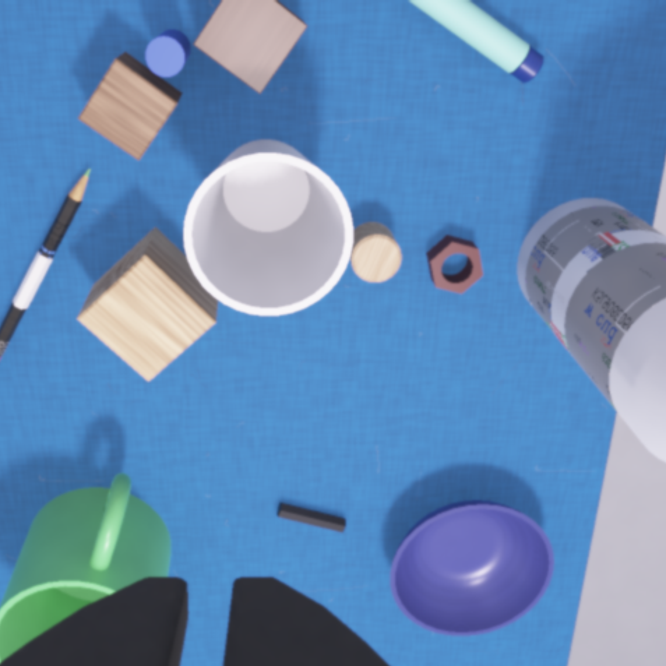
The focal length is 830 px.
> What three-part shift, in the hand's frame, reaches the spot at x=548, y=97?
13.9 cm to the right, 5.8 cm up and 33.0 cm forward.
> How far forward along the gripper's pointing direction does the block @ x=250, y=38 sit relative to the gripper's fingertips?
28.6 cm along the approach axis.
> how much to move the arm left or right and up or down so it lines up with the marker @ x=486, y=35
10.2 cm to the right and 8.5 cm up.
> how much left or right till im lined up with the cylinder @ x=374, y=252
Around 5.3 cm to the right.
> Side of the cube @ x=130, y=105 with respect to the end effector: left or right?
Left.
